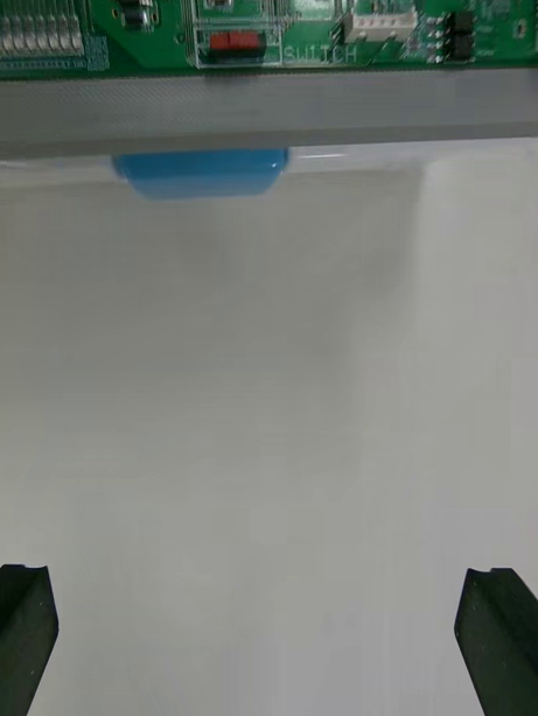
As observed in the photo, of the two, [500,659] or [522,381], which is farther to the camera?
[522,381]

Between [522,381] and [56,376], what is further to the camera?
[522,381]

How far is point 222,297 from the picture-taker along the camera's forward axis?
241 millimetres

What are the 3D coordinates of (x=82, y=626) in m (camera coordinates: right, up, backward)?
(-0.109, -0.158, -0.264)

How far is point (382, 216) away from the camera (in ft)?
0.80

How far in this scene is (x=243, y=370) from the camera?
249 mm

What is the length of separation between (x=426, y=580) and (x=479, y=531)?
1.73 inches

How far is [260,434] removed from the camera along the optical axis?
0.26m

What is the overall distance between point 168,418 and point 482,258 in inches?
7.57

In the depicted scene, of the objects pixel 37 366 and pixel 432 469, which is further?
pixel 432 469

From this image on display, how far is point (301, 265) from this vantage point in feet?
0.80

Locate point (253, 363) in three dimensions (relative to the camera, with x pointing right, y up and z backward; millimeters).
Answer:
(-8, -3, -249)

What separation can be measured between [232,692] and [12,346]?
9.60 inches

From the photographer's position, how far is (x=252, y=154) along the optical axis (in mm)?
132

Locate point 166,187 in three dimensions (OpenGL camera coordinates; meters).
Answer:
(-0.034, 0.056, -0.149)

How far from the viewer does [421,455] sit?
0.27m

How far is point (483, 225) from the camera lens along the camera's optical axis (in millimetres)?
249

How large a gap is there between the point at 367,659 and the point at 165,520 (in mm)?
157

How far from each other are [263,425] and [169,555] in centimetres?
9.4

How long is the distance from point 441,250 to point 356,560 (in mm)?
186

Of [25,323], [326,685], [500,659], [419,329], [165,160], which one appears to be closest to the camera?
[500,659]

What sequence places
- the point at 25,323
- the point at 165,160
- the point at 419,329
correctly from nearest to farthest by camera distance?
the point at 165,160 < the point at 25,323 < the point at 419,329

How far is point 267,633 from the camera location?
0.904 feet
